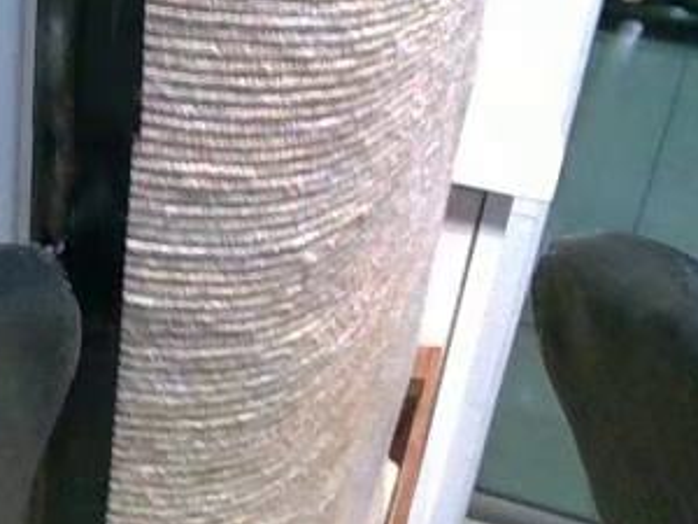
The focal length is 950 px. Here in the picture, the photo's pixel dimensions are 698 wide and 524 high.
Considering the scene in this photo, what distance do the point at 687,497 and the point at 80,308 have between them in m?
0.063

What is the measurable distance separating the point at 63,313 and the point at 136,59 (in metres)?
0.028

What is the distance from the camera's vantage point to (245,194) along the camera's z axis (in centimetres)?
11.1

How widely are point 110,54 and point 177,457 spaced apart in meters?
0.054

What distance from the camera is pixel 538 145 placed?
623 millimetres

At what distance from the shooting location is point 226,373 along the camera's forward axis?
0.121 m

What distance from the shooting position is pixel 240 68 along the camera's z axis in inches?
4.19

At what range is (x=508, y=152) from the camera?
622 millimetres

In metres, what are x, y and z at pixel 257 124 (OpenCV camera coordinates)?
(-0.011, -0.016, 0.109)

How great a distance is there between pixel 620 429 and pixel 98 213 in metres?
0.058

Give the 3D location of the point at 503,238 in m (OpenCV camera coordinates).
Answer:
(0.106, -0.017, 0.684)

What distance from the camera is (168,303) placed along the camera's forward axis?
11.7 cm

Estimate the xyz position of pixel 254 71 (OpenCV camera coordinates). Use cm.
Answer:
(-1.1, -2.2, 10.7)

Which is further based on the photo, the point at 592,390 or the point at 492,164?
the point at 492,164

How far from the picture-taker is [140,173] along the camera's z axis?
0.110 meters

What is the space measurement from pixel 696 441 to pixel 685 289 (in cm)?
1.5

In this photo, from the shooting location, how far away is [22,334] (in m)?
0.080

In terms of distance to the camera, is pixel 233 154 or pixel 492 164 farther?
pixel 492 164

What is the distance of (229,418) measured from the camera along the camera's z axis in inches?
4.91

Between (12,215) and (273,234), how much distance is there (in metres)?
0.031
